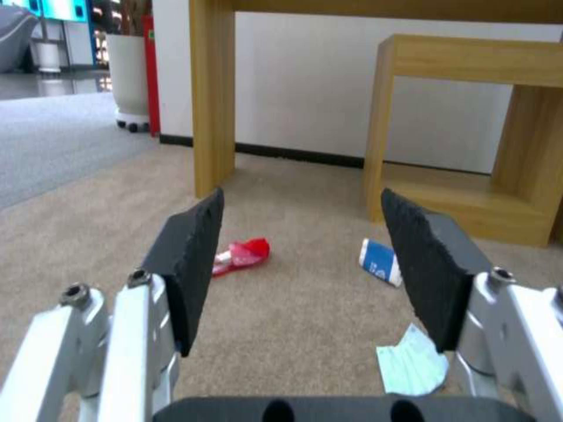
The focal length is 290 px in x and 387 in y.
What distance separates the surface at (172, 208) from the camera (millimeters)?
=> That's 1050 mm.
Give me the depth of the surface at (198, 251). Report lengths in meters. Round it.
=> It's roughly 0.11 m from the lens.
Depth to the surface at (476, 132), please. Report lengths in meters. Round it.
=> 1.50 m or so.
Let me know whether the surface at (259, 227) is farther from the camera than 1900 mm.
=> No
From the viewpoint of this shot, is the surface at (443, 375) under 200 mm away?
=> No
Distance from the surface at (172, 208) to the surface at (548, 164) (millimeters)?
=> 1308 mm or so.
